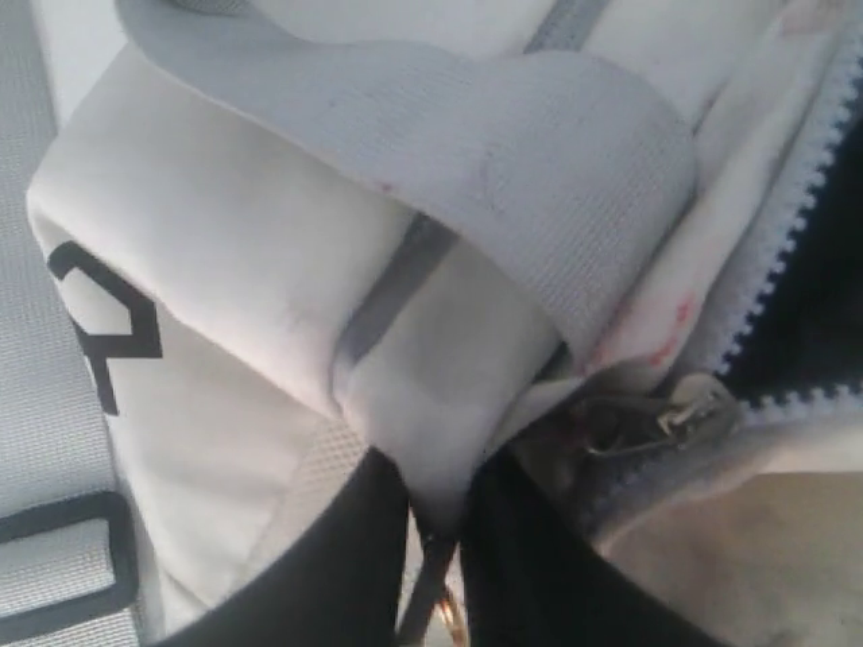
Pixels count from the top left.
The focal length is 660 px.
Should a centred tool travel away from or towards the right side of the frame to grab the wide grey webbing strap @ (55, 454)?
away from

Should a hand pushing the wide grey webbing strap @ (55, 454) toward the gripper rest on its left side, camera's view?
yes

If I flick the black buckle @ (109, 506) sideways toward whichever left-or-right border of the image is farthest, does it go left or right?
right

